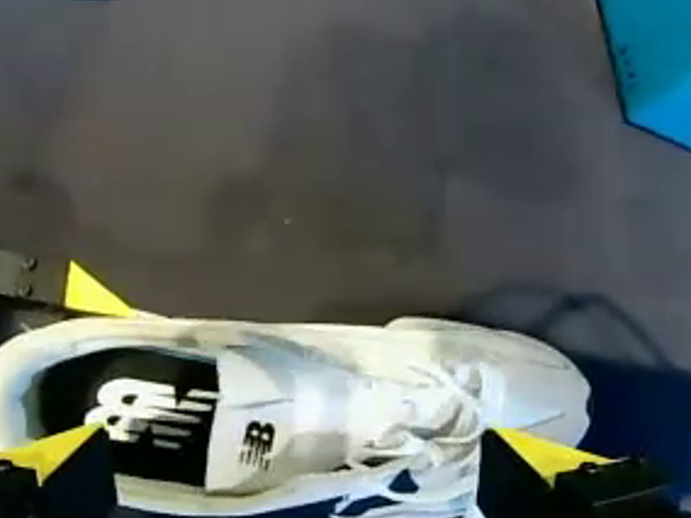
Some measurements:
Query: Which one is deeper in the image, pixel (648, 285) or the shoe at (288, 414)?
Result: pixel (648, 285)
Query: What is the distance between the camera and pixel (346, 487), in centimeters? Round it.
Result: 17
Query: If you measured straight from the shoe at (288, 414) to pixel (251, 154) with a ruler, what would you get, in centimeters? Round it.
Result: 17
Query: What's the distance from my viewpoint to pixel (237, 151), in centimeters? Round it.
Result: 29
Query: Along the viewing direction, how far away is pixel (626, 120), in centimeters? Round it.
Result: 38
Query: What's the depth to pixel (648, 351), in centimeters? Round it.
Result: 33
